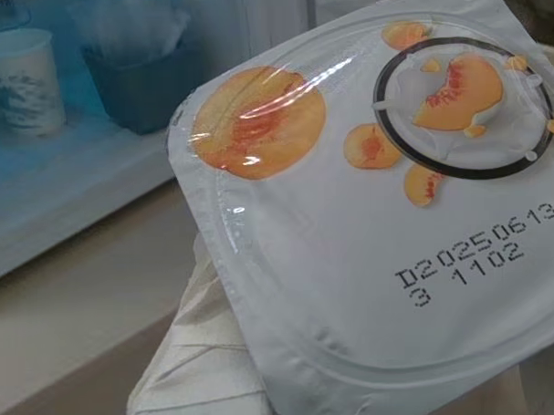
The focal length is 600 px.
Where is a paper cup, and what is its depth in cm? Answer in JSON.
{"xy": [17, 82], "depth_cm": 56.1}
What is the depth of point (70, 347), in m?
0.447
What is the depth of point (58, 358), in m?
0.439
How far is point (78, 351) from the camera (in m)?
0.444
